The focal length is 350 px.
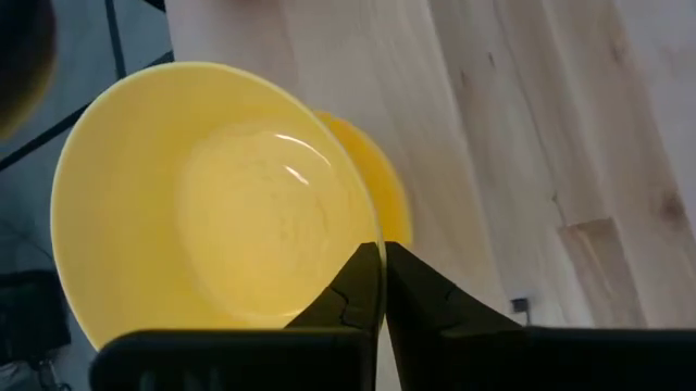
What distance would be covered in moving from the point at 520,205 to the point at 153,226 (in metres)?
0.275

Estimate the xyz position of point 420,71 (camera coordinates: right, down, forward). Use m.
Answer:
(0.038, -0.069, 0.190)

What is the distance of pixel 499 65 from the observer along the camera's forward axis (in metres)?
0.308

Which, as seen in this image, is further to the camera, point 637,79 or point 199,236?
point 637,79

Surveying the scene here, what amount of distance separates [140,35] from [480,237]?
2159 millimetres

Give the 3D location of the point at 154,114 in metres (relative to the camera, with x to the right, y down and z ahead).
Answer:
(-0.069, -0.030, 0.123)

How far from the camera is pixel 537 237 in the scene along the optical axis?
0.967ft

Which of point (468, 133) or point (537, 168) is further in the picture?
point (468, 133)

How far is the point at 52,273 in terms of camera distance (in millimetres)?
2165

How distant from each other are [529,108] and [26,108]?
3080 mm

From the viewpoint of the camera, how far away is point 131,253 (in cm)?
14.0

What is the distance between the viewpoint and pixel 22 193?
2.329 m

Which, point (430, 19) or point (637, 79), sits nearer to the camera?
point (430, 19)

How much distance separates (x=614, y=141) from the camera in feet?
0.890

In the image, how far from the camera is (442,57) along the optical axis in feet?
0.608

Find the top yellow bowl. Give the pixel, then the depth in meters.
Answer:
(207,196), 0.144 meters

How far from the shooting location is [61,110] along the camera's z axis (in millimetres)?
2123

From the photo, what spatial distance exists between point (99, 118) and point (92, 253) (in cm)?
5.1
